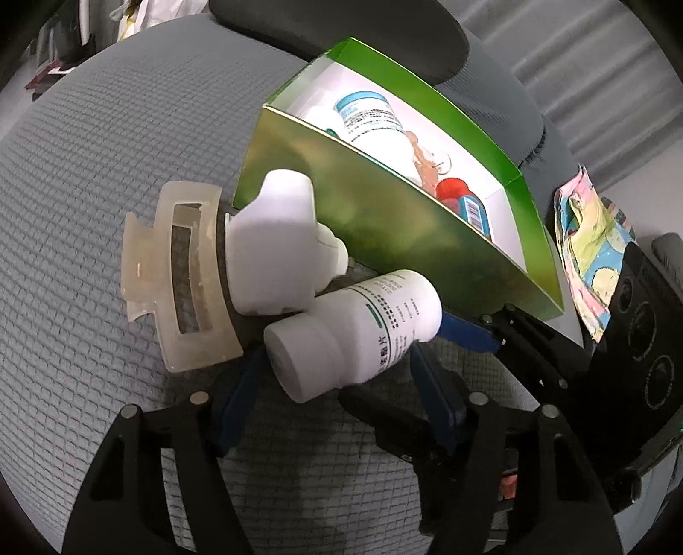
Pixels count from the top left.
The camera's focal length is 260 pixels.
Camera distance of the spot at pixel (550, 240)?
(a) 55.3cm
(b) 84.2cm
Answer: a
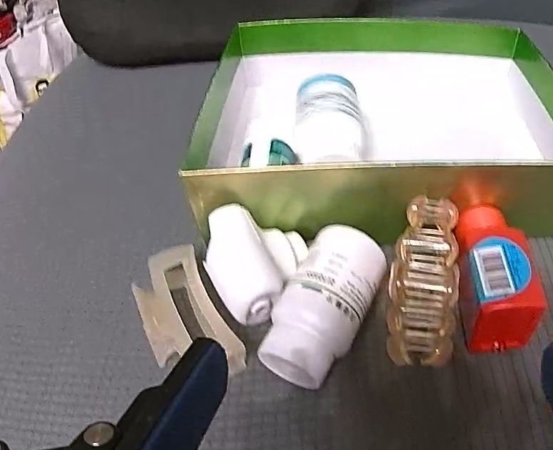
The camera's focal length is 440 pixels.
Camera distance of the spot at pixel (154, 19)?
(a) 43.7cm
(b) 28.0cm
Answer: a
